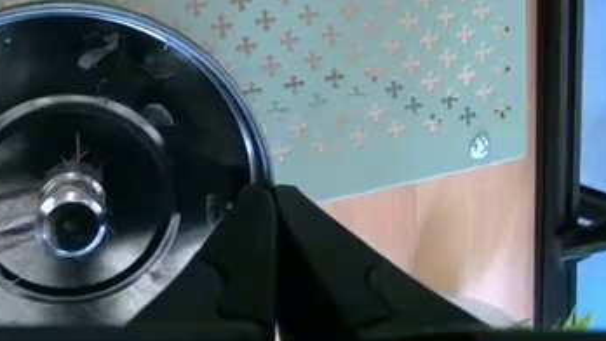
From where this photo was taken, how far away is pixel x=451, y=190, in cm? approximately 42.2 cm
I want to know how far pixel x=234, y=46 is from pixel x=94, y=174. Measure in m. approximately 0.090 m
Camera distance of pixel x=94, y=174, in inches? approximately 4.8 in
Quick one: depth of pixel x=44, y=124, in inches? approximately 4.7 in
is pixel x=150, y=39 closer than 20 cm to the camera yes
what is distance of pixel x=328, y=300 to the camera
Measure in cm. approximately 7.0 cm
